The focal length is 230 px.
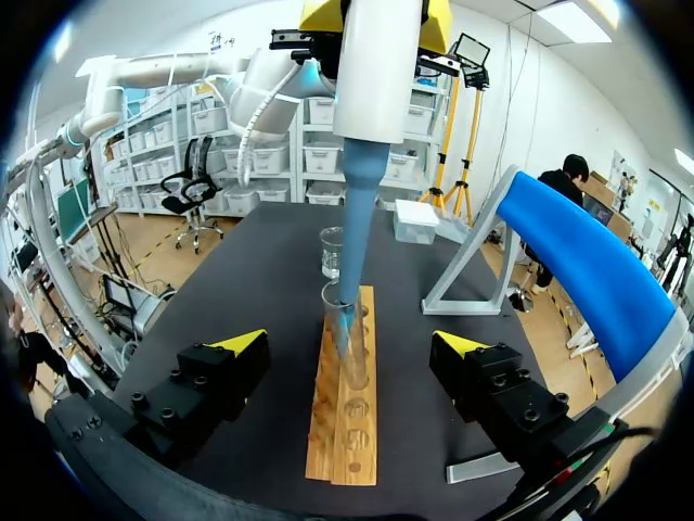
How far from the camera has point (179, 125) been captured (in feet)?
5.381

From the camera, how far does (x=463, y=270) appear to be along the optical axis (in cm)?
48.4

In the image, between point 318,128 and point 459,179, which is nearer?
point 318,128

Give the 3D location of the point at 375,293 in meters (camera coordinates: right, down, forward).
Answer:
(0.044, 0.074, 0.415)

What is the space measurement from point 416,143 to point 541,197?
209.0cm

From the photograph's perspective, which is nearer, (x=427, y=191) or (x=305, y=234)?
(x=305, y=234)

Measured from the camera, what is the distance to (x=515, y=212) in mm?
222

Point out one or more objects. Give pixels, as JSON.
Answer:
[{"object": "test tube", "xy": [343, 326]}]

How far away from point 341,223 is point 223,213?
78.39 inches

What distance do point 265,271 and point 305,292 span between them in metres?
0.104

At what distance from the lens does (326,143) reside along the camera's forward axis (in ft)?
6.263

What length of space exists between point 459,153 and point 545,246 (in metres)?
2.264

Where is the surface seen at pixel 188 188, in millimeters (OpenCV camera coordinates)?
(-1317, -523, 1446)

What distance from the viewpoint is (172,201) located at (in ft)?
4.880

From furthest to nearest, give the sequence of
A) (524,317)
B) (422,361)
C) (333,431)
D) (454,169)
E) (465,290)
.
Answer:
1. (454,169)
2. (524,317)
3. (465,290)
4. (422,361)
5. (333,431)

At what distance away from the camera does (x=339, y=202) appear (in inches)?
79.25

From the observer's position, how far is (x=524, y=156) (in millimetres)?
1891

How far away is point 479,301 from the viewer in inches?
15.84
